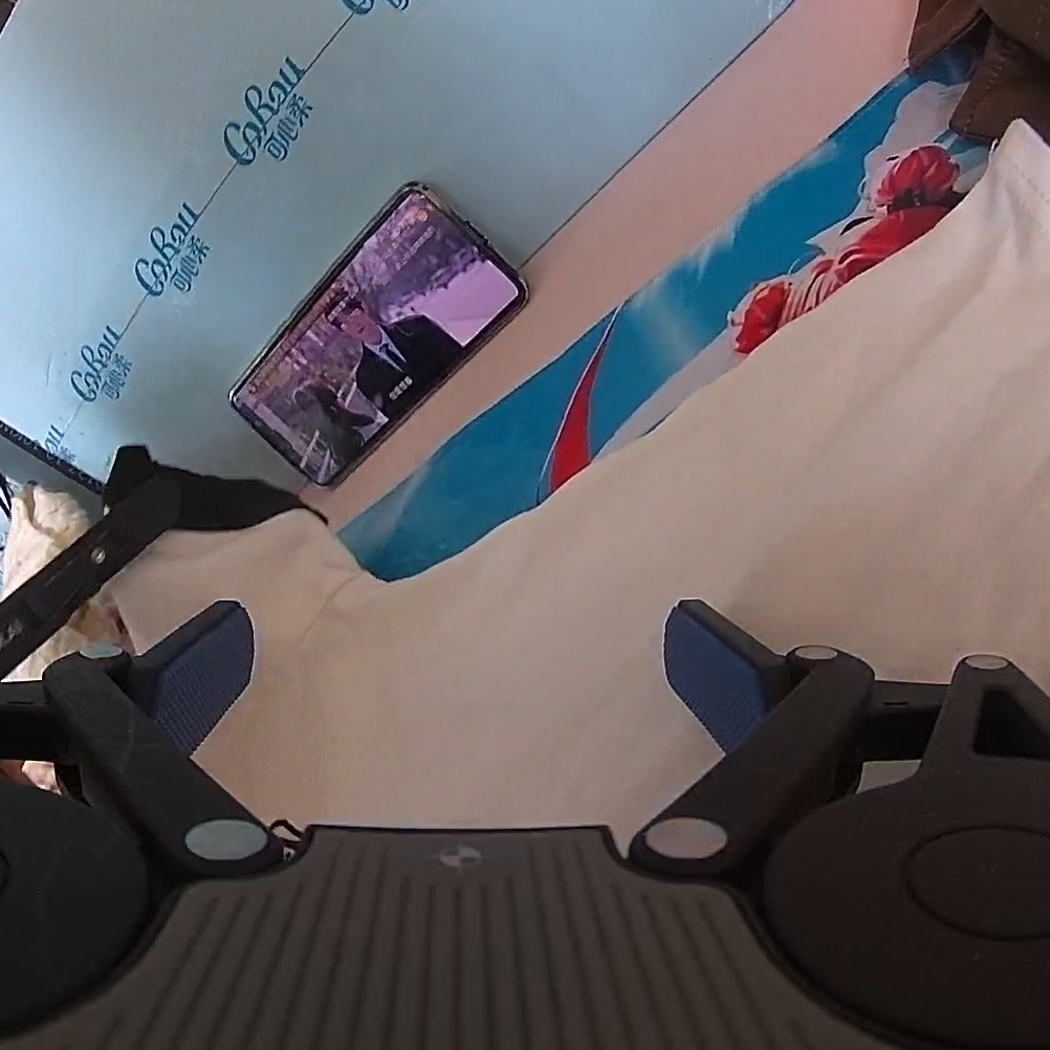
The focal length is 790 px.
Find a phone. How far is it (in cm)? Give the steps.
Pixel: (419, 288)
Opposite edges: (319, 284), (428, 393)
Size in pixels = sqrt((428 - 319)^2 + (393 - 284)^2) = 154 px
Actual size: about 7.6 cm
Depth = focal length * actual size / size in pixels = 790 * 7.6 / 154 = 39.0 cm
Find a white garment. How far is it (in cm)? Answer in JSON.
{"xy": [1043, 444], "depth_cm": 11.4}
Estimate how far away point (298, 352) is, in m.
0.394
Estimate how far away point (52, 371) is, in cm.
41.3
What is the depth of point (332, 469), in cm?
42.1
